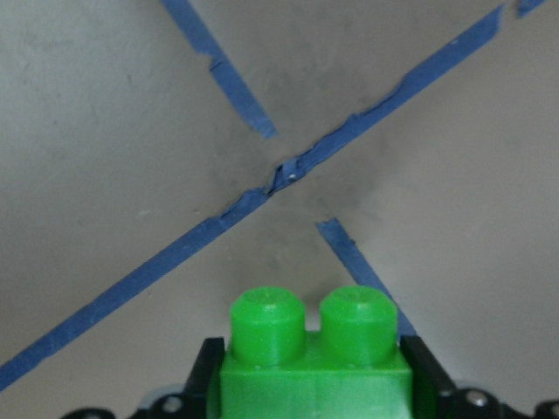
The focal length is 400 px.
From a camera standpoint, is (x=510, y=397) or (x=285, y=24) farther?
(x=510, y=397)

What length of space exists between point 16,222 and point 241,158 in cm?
10.8

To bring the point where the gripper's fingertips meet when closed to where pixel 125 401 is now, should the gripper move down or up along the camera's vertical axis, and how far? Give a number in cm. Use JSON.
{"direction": "down", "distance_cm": 3.6}

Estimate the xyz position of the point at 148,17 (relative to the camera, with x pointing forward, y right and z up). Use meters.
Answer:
(0.173, -0.058, 0.082)

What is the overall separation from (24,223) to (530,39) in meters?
0.243

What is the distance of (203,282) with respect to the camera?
19.0 centimetres

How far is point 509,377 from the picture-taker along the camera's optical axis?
0.658 feet

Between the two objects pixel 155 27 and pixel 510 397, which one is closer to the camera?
pixel 155 27

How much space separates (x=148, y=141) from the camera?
0.593 feet

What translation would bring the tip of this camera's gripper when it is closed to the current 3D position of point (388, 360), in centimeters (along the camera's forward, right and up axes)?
(-2.3, 2.4, 0.8)

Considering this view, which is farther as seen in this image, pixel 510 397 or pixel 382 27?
pixel 510 397

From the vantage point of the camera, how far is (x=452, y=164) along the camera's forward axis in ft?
0.606

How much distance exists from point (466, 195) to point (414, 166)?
29 millimetres

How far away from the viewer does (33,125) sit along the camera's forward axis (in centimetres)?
17.9

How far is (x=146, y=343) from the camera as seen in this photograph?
0.194 meters

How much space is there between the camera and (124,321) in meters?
0.192

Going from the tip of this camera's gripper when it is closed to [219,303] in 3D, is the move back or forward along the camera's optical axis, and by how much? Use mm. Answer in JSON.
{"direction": "forward", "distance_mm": 32}

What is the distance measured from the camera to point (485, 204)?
0.188m

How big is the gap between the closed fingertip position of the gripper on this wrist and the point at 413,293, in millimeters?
64

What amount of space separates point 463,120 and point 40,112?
18.9 cm

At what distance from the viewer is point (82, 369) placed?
0.196m

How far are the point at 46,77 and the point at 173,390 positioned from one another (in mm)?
156

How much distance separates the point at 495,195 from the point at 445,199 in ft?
0.077

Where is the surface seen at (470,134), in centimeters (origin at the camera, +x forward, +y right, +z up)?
(18.3, 8.4, 3.3)

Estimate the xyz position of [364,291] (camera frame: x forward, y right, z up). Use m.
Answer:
(0.147, 0.029, -0.031)
